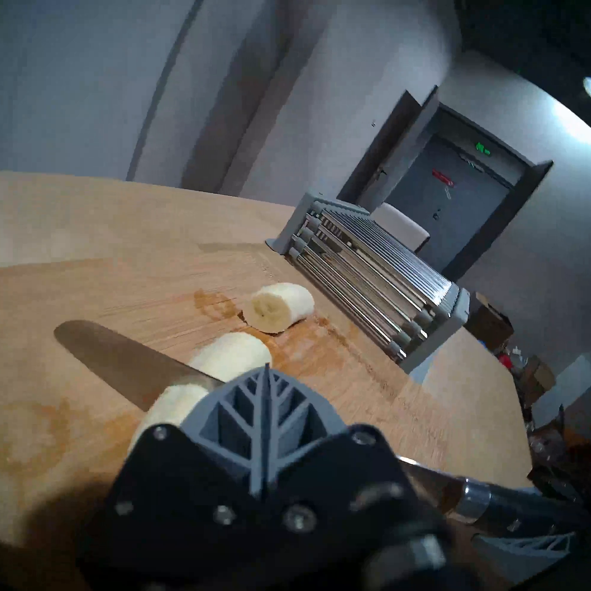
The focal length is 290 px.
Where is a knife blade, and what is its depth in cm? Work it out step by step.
Pixel: (117, 354)
Edges: (120, 394), (143, 344)
Apparent span = √((143 - 120)² + (394 - 344)²) = 55 px
Real span ≈ 2.5 cm
Distance from the camera = focal length · real span / apparent span = 290 · 2.5 / 55 = 13.2 cm
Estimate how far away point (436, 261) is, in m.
5.251
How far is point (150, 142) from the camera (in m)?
1.436
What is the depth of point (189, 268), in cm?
22.9
